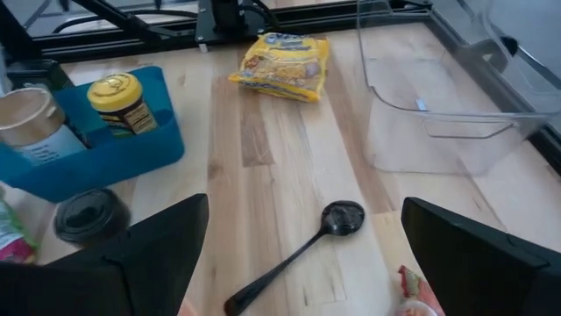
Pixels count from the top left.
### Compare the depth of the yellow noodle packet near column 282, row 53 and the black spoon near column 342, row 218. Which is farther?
yellow noodle packet

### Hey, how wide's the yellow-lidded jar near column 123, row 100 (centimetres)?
4.5

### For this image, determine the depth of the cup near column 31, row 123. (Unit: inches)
10.2

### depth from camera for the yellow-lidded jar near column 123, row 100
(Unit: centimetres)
27.8

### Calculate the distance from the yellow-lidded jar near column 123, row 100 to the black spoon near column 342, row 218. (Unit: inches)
9.8

